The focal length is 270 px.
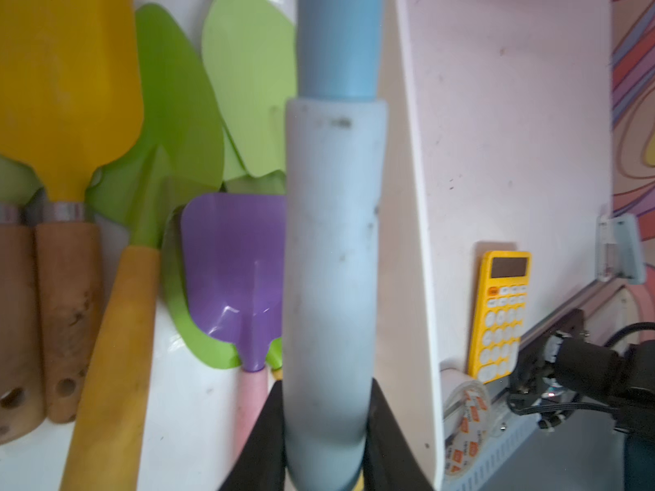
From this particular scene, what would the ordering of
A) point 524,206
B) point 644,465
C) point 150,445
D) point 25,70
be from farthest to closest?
point 644,465, point 524,206, point 150,445, point 25,70

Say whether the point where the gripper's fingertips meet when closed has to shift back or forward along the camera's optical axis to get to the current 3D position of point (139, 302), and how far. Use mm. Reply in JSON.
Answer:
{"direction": "forward", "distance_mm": 26}

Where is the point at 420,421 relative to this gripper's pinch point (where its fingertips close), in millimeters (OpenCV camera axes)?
(62, 56, 83)

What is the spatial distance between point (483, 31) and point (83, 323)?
0.389m

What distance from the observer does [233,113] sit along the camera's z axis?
154 millimetres

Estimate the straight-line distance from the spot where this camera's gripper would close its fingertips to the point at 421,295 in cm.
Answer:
8.9

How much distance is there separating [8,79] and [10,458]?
157 mm

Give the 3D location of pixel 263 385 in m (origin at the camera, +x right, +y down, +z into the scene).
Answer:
(-0.040, 0.081, 0.170)

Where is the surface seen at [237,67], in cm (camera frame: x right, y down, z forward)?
(-5.1, -9.5, 15.3)

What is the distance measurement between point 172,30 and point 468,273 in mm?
304

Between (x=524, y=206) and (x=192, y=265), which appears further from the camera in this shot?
(x=524, y=206)

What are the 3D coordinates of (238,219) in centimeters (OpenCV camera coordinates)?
(-4.8, -1.3, 14.5)

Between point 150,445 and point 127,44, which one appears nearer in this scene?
point 127,44

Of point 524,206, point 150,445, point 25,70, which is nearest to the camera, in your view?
point 25,70

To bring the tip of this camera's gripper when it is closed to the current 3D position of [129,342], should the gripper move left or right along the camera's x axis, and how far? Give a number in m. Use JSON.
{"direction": "left", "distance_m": 0.083}

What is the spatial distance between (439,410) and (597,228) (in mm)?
482

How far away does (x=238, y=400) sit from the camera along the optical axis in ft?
0.573

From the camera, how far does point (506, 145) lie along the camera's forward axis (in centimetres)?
31.3

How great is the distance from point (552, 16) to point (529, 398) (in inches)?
17.53

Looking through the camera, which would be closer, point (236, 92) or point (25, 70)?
point (25, 70)

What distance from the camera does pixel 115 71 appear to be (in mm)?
113

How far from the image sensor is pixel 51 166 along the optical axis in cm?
11.5

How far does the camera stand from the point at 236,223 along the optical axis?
0.145 m

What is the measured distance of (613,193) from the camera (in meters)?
0.516

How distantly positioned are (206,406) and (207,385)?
12mm

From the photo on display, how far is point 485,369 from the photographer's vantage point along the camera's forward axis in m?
0.300

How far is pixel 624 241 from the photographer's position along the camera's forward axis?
0.436 m
